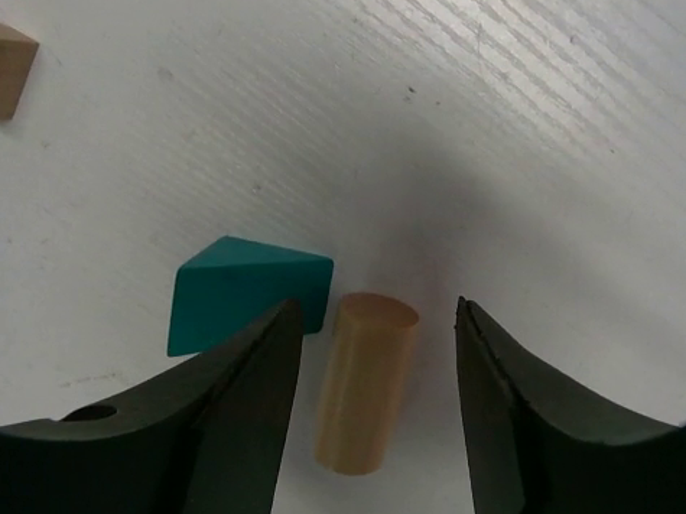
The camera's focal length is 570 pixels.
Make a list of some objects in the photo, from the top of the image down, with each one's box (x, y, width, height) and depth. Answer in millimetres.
teal triangular block: [168, 237, 166, 120], 152 mm
wooden cylinder: [315, 293, 104, 182], 156 mm

